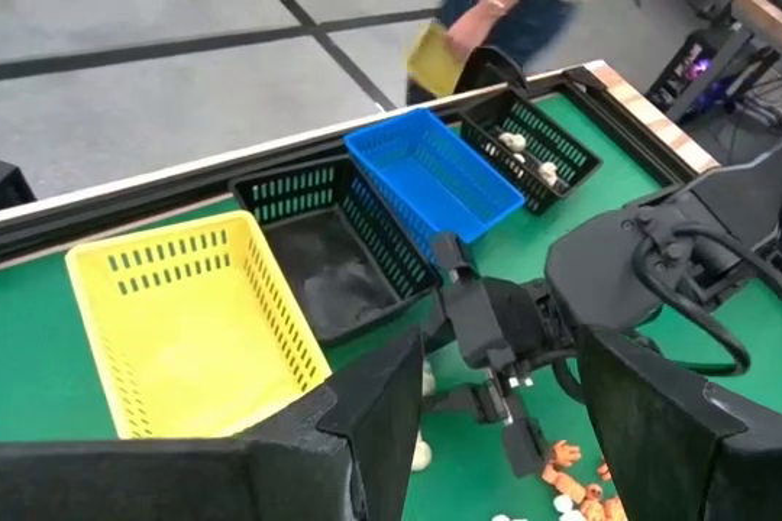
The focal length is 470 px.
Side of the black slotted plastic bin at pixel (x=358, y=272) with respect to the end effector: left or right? left
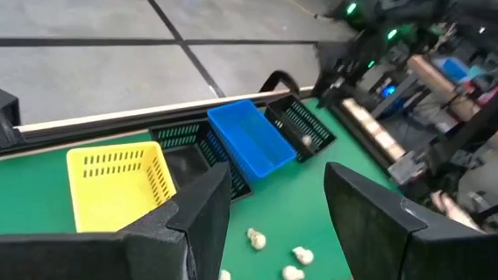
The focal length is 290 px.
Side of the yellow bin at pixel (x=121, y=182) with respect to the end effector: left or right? left
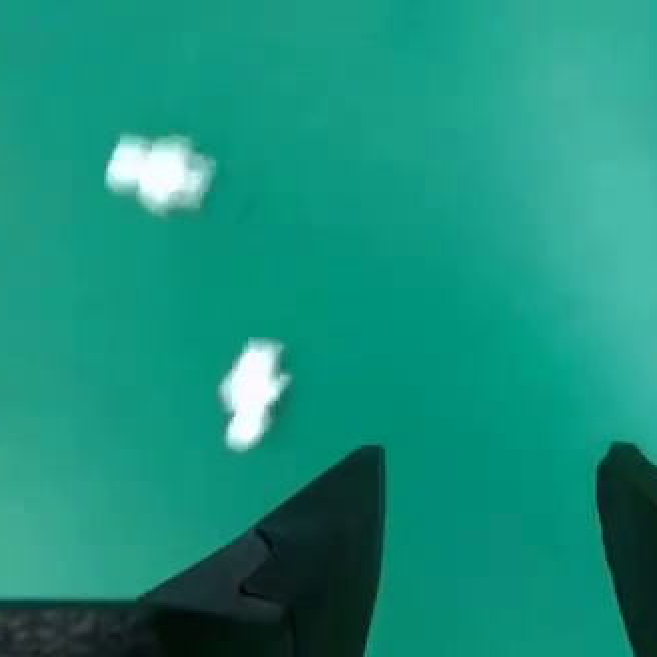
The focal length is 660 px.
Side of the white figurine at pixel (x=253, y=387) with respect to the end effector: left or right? left
